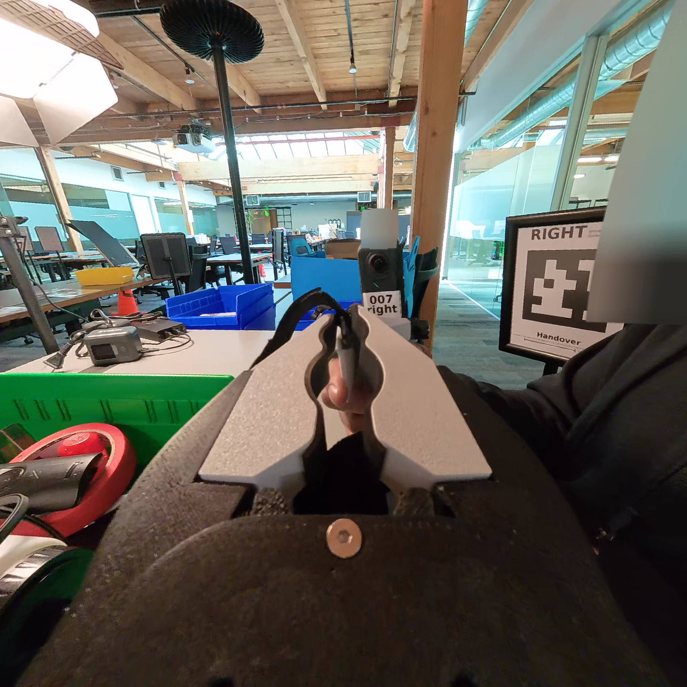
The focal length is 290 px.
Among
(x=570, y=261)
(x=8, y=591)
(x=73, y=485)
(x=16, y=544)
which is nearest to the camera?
(x=8, y=591)

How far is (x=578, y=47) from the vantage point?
2302mm

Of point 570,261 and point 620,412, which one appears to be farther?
point 570,261

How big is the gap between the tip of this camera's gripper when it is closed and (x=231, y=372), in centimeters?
41.4

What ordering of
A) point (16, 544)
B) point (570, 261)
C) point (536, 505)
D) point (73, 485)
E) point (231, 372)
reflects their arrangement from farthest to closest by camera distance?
point (570, 261) > point (231, 372) > point (73, 485) > point (16, 544) > point (536, 505)

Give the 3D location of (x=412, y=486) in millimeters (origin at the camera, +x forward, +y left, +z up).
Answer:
(65, -16, -32)

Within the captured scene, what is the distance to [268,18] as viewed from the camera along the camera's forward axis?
3.29 meters

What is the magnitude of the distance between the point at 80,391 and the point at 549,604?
38.2 cm

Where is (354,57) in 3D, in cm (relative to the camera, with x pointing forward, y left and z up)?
(406.4, -15.9, 403.4)

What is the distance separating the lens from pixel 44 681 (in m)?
0.04

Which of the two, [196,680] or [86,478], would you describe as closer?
[196,680]

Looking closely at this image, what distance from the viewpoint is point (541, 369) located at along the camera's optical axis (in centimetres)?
238.0

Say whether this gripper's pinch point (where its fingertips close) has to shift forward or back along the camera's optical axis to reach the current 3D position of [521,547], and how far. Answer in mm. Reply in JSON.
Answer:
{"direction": "back", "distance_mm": 100}

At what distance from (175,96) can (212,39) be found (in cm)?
466.1

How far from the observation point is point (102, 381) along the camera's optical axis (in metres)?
0.28

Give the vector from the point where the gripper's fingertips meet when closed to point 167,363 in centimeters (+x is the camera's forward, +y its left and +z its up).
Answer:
(39.5, 33.5, -5.4)

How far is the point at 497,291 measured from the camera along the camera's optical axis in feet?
13.79

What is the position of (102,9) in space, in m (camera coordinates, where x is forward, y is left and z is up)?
(2.685, 2.248, 3.108)

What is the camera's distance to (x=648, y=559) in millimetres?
189

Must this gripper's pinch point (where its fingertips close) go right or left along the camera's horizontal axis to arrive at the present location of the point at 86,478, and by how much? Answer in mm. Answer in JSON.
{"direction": "left", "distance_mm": 203}

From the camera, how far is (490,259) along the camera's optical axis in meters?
4.32

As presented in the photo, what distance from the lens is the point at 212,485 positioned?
63 mm

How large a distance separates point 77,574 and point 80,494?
0.224 feet

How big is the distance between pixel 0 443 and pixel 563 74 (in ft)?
15.46

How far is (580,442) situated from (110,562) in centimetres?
36.7

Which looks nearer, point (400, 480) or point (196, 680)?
point (196, 680)

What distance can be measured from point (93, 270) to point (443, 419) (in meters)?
2.80
